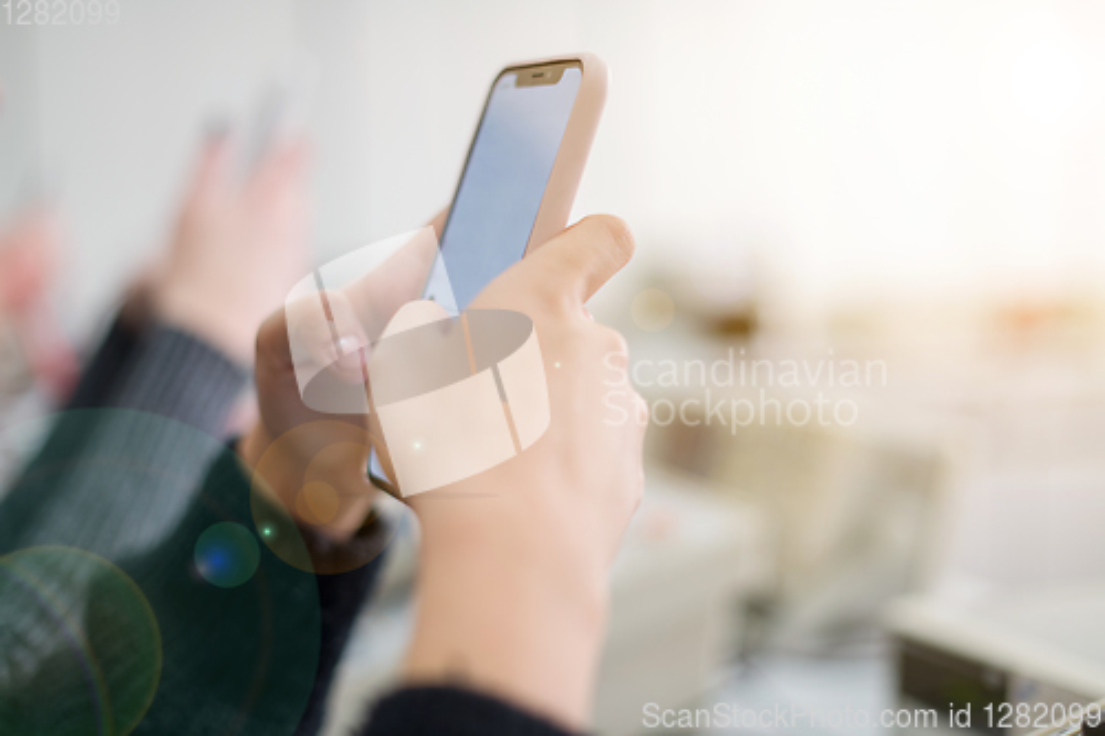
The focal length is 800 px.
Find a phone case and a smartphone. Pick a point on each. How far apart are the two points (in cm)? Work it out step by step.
Phone case: pixel (569, 144), depth ≈ 23.8 cm
Smartphone: pixel (516, 177), depth ≈ 25.6 cm
Gap in the image plane ≈ 1.8 cm
Depth gap = 25.6 - 23.8 = 1.8 cm
Distance = √(gap in the image plane² + depth gap²) = √(1.8² + 1.8²) = 2.5 cm
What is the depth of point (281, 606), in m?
0.31
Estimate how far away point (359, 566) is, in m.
0.30
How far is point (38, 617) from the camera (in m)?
0.34
